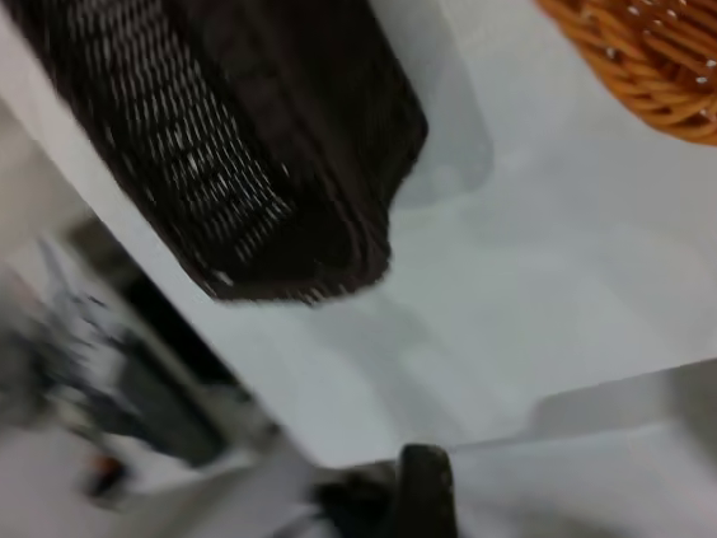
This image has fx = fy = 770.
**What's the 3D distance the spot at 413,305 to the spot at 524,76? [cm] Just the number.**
24.2

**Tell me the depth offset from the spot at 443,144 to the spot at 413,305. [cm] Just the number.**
13.2

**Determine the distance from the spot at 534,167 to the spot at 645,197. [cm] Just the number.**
6.3

